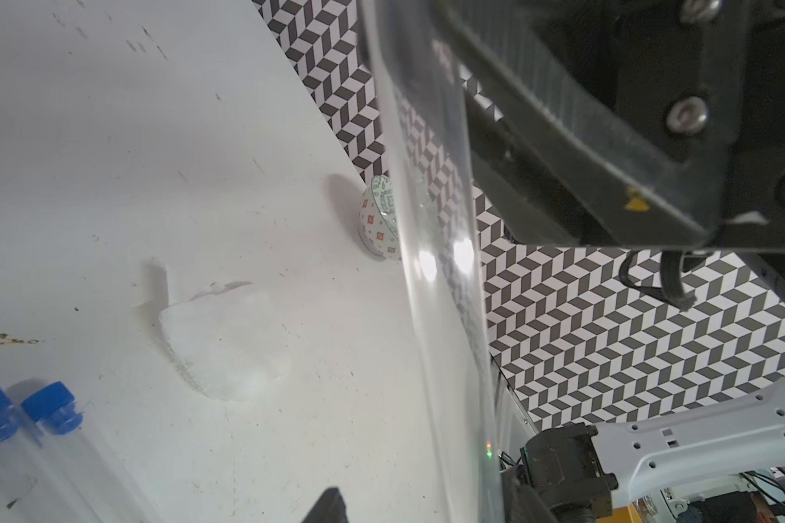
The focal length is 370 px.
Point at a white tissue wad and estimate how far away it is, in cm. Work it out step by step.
Location: (222, 347)
Opposite edges: (206, 291), (251, 398)
Size in pixels = √((251 − 206)² + (398 − 291)²) = 116 px
Actual size ≈ 7.8 cm
Distance = focal length × actual size / size in pixels = 370 × 7.8 / 116 = 24.9 cm
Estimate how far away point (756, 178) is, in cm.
7.7
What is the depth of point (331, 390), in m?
0.32
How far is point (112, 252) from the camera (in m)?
0.23
